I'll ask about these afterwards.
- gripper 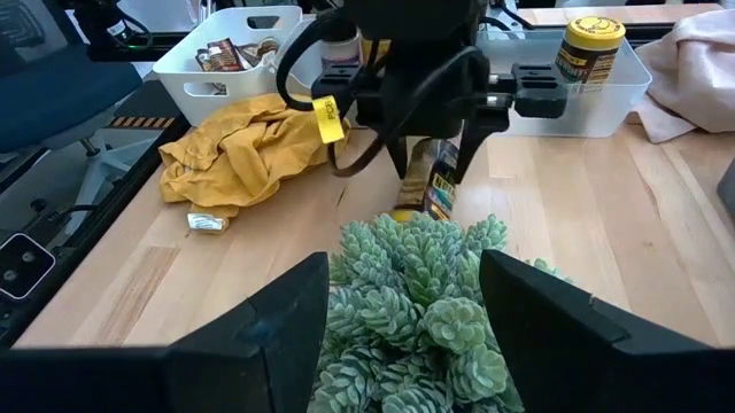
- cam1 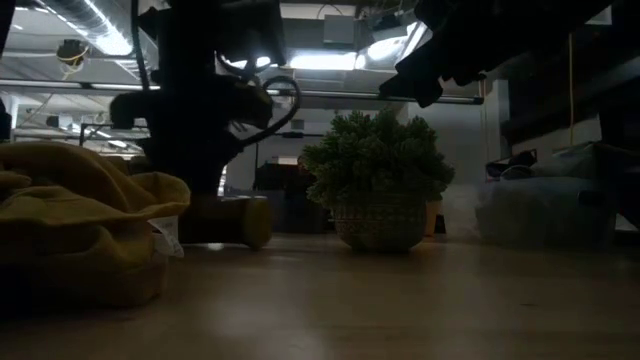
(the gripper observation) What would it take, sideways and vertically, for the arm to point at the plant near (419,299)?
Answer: 0.011 m right and 0.034 m down.
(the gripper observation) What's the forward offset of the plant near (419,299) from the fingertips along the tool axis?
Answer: 0.034 m in the pointing direction.
